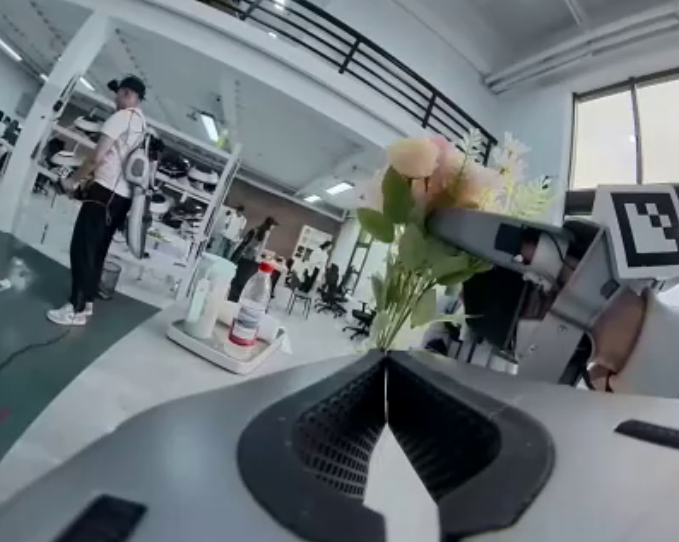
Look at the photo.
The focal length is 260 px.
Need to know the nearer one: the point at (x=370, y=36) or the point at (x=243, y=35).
point at (x=243, y=35)
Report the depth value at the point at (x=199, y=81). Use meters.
2.70
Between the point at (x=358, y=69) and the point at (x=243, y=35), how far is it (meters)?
1.43
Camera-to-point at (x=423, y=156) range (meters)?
0.17
